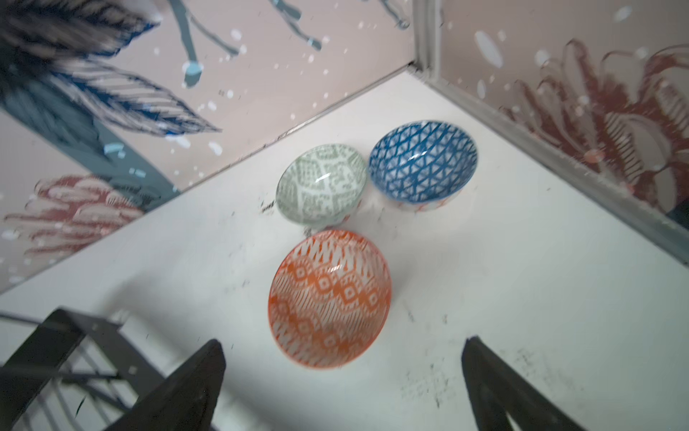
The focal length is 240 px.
**Compute the distance along the gripper's forward axis from the finger tips to the blue geometric bowl located at (422, 162).**
The forward distance from the fingertips along the gripper's axis to the blue geometric bowl located at (422, 162) is 25.1 cm.

**How far is the blue geometric bowl located at (422, 162) laterally from where the fingertips are?**
The left/right gap between the gripper fingers and the blue geometric bowl located at (422, 162) measures 10.8 cm to the right.

